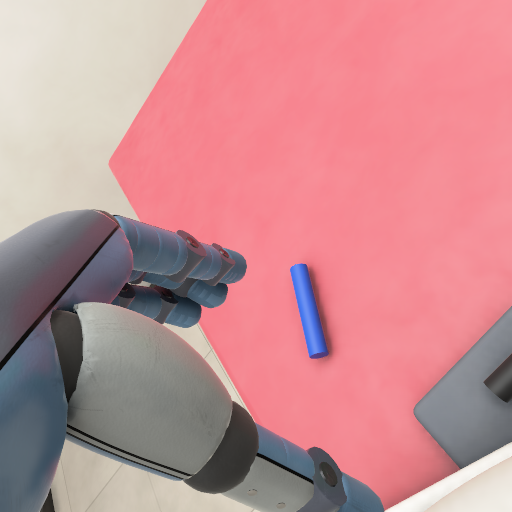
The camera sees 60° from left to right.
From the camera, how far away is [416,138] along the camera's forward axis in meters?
0.360

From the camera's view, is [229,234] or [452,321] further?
[229,234]

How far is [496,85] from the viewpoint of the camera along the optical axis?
327mm

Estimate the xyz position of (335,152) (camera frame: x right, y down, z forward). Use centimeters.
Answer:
(7.4, -9.6, 41.3)

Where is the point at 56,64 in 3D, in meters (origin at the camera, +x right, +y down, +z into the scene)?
(-0.575, -0.552, 1.287)

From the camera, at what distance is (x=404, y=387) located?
1.017 ft

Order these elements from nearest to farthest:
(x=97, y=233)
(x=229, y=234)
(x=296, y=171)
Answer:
(x=97, y=233), (x=296, y=171), (x=229, y=234)

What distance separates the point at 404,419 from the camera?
304mm

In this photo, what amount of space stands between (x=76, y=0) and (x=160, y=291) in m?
1.340

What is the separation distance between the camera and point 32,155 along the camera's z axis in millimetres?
1399

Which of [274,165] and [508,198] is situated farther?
[274,165]

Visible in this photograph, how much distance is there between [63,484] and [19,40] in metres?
1.770

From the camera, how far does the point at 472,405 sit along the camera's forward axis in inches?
10.47

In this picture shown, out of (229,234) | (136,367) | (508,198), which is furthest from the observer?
(229,234)

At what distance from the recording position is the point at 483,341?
0.272 metres

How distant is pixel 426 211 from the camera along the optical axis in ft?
1.103

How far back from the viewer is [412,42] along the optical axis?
390 millimetres

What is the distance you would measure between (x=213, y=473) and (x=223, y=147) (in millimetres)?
479

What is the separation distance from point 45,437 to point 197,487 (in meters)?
0.037

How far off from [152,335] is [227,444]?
27 mm

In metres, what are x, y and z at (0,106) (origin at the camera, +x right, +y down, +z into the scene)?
(-0.733, -0.429, 1.281)

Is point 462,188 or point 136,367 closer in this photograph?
point 136,367

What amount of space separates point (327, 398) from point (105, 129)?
1.348m
